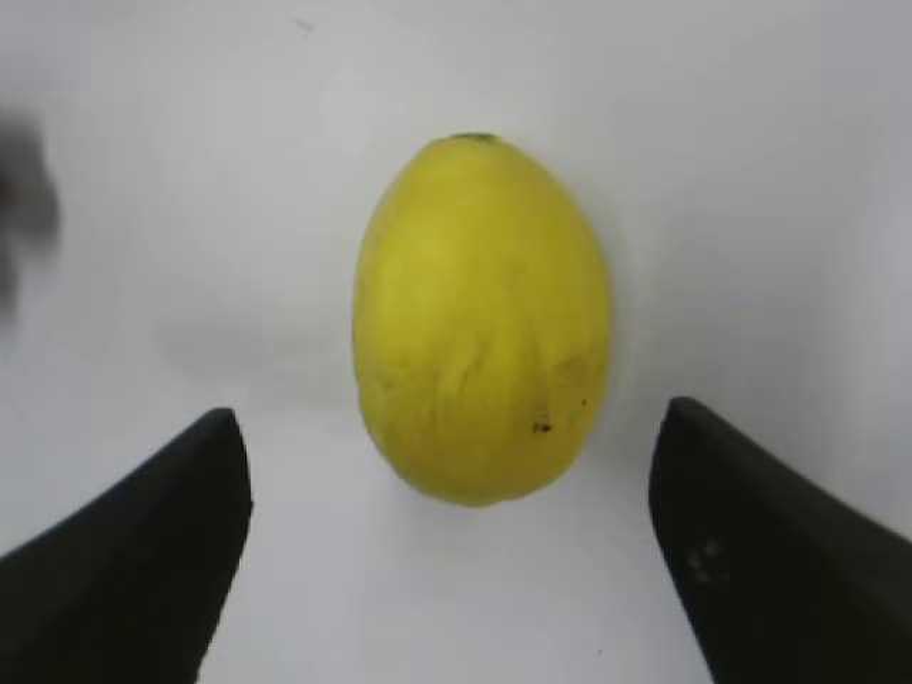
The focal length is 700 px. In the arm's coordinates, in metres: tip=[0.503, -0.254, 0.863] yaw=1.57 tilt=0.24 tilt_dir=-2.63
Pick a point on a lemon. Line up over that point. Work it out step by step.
Lemon: pixel (480, 321)
Spot straight below the gripper: (455, 452)
Offset right in the image ≈ 0.005 m
Offset up in the image ≈ 0.023 m
Image right, in the arm's axes = (cos(yaw), sin(yaw)) = (cos(1.57), sin(1.57)) = (0.001, 1.000)
Image up, in the arm's axes = (-sin(yaw), cos(yaw)) = (-1.000, 0.001)
Move = offset right × image right + offset up × image up = 0.005 × (0.001, 1.000) + 0.023 × (-1.000, 0.001) = (-0.023, 0.005) m
Target = tip + move = (0.503, -0.254) + (-0.023, 0.005) = (0.480, -0.249) m
Distance to move = √((-0.023)² + 0.005²) = 0.024 m
Lined up to begin with (within 0.02 m)? 0.024 ≥ 0.02, so no
